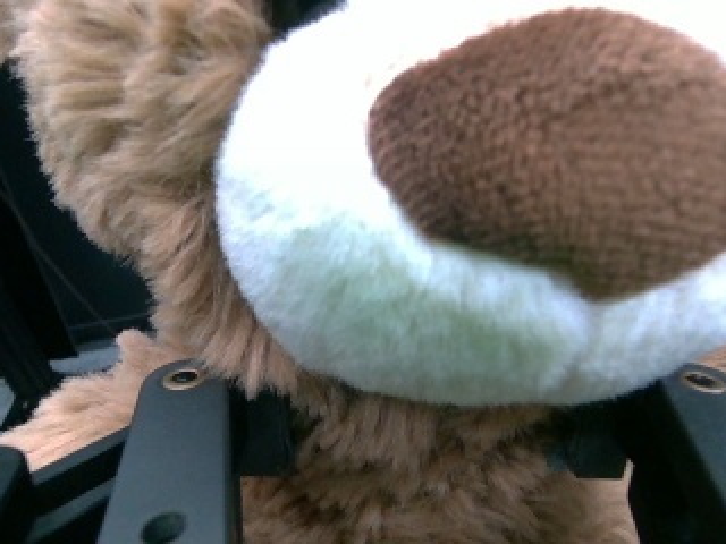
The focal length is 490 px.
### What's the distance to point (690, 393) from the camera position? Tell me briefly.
The camera sees point (690, 393) at a depth of 0.067 m.

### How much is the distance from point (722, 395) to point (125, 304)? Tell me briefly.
The estimated distance from point (125, 304) to point (722, 395) is 1.809 m.

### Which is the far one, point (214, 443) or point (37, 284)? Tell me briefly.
Comparing point (37, 284) and point (214, 443), the more distant object is point (37, 284).

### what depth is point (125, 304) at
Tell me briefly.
The distance from the camera to point (125, 304) is 1.663 m.

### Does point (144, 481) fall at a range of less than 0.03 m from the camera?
no

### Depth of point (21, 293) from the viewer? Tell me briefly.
Seen from the camera, point (21, 293) lies at a depth of 1.394 m.

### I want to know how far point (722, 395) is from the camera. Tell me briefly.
Looking through the camera, point (722, 395) is about 0.067 m away.

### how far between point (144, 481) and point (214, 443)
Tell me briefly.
distance from point (144, 481) to point (214, 443) is roughly 0.009 m

